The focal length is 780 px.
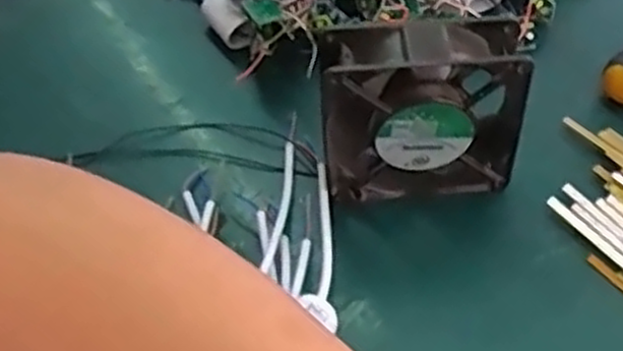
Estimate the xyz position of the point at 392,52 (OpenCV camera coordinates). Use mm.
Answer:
(46, -69, 431)

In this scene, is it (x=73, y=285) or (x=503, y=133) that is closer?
(x=73, y=285)

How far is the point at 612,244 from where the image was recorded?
0.470 m

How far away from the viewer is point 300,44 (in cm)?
57.3

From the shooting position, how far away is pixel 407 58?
423mm

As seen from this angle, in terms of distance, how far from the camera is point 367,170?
0.494 m

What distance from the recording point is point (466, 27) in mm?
443

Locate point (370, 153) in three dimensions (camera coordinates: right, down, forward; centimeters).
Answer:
(3.8, -1.4, 49.3)

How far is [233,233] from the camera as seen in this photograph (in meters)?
0.506

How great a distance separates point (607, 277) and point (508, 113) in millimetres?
117

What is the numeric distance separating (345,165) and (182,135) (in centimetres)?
13.3

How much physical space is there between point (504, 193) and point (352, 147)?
0.354ft

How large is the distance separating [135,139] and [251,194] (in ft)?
0.310

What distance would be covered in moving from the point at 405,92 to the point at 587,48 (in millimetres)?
232

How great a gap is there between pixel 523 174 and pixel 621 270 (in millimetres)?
88

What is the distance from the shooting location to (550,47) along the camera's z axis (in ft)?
1.954

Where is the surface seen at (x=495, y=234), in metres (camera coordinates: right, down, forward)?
(0.118, 0.038, 0.491)

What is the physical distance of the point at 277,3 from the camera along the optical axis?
56.6cm

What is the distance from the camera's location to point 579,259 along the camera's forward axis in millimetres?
471
